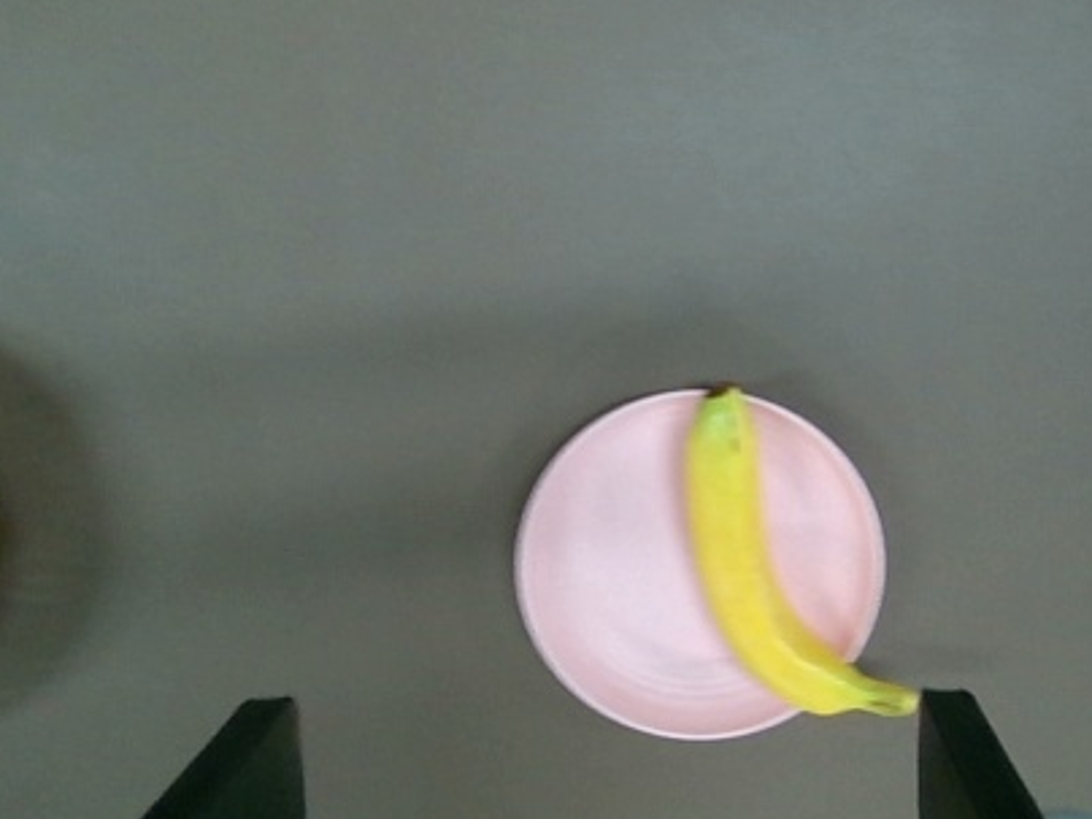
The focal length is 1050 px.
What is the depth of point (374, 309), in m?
0.572
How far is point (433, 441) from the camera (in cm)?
58.1
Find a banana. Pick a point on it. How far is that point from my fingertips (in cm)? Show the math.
Where the fingertips would meet: pixel (610, 712), depth ≈ 16.4 cm
Banana: pixel (755, 558), depth ≈ 56.8 cm
Forward = object depth - fingertip depth = 56.8 - 16.4 = 40.4 cm
Right of the fingertips ≈ 5.2 cm
Down from the fingertips ≈ 6.3 cm
Distance = sqrt(forward^2 + right^2 + down^2) = sqrt(40.4^2 + 5.2^2 + 6.3^2) = 41.2 cm
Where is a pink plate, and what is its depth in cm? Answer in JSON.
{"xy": [612, 585], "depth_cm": 58.4}
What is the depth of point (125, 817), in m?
0.606
